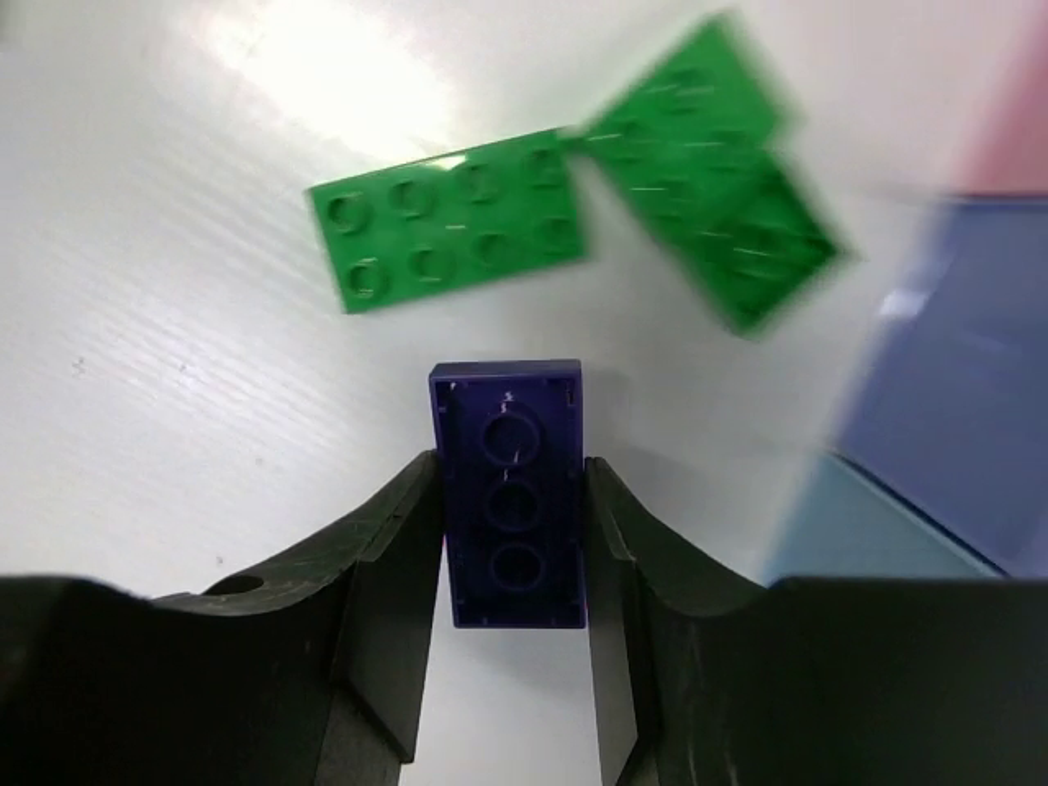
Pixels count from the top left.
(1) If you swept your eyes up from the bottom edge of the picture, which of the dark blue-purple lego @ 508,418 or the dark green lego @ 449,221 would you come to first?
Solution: The dark blue-purple lego
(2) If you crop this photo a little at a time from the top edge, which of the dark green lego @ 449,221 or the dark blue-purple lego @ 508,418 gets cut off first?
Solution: The dark green lego
